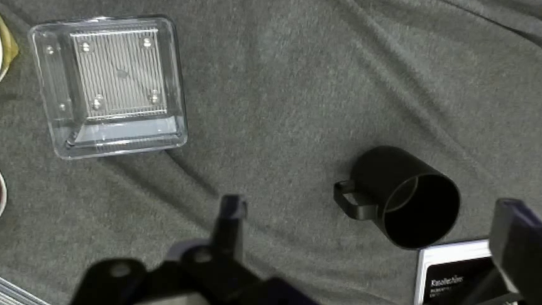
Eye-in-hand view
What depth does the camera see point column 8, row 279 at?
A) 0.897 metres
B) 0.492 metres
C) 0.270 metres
B) 0.492 metres
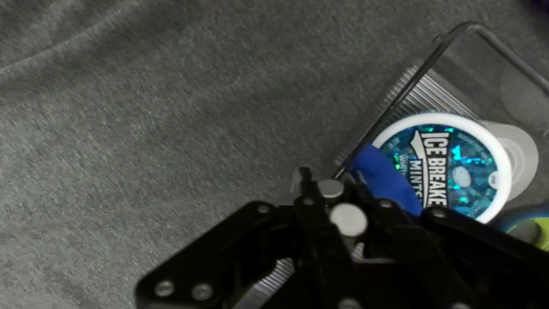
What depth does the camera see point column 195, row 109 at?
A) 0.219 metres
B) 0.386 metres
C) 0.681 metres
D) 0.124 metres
A) 0.219 metres
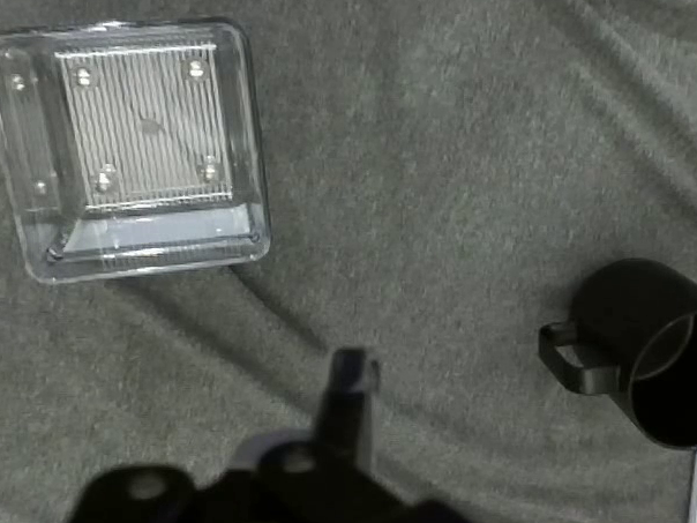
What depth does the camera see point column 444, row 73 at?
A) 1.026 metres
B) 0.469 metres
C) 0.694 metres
B) 0.469 metres
